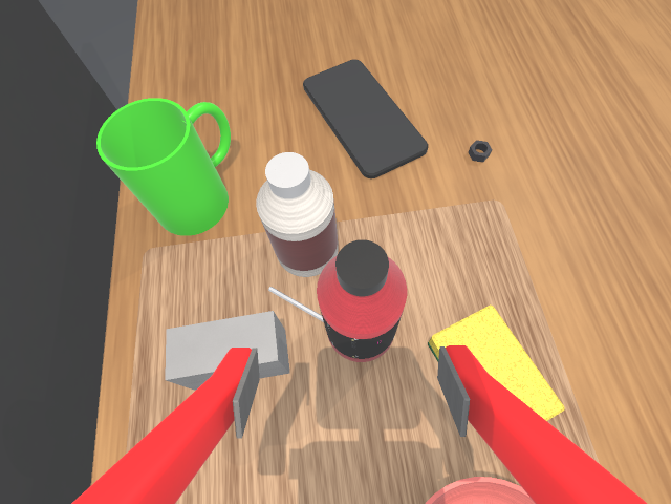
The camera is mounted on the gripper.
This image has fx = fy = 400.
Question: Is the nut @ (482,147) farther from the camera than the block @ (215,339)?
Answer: Yes

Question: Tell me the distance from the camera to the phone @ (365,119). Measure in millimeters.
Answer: 443 millimetres

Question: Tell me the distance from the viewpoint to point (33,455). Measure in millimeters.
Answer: 615 millimetres

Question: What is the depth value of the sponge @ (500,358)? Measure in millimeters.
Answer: 309 millimetres

